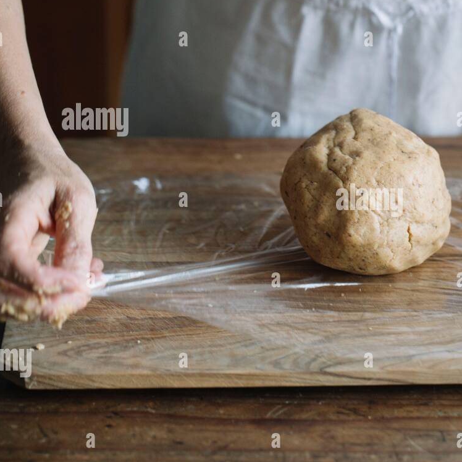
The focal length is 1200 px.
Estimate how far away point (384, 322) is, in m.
0.859
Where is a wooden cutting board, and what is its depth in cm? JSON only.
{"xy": [341, 347], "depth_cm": 83.0}
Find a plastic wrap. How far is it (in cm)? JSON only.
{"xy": [435, 295], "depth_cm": 89.3}
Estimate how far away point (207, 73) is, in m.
1.126
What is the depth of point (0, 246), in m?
0.774
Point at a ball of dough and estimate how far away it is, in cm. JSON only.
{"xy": [367, 195], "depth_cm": 89.5}
